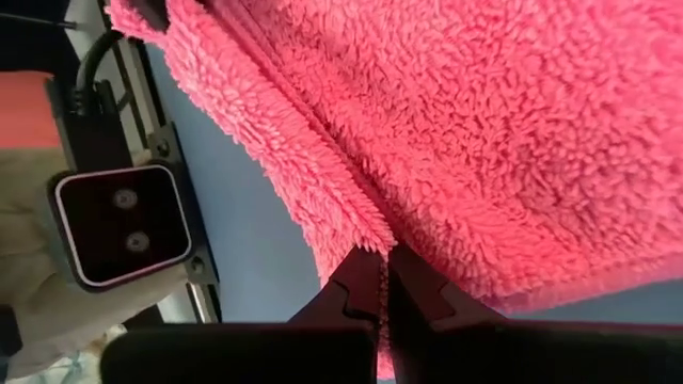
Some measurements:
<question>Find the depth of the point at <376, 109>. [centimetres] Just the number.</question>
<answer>11.3</answer>
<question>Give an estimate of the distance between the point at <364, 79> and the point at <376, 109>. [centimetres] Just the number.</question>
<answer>1.1</answer>
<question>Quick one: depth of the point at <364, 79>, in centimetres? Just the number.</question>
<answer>11.3</answer>
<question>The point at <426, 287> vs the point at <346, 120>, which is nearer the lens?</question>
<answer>point at <426, 287></answer>
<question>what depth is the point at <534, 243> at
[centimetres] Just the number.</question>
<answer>9.3</answer>
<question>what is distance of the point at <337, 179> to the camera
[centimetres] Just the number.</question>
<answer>10.6</answer>
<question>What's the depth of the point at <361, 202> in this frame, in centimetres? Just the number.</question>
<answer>10.4</answer>
